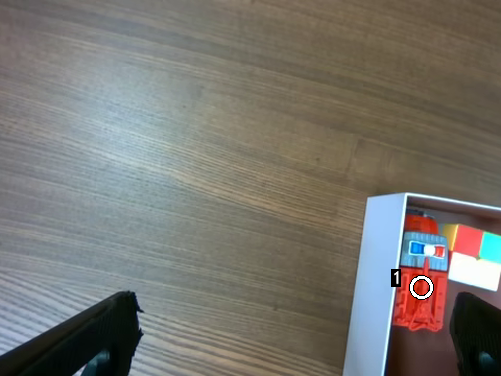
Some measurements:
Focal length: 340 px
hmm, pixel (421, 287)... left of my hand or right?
Right
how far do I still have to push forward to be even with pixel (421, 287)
Approximately 13.7 cm
